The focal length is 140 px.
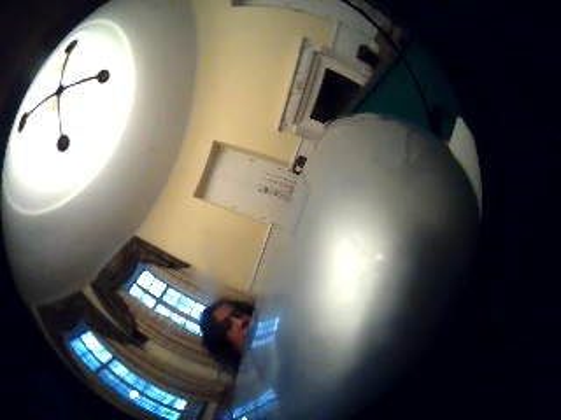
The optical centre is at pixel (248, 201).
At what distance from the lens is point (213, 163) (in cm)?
297.2
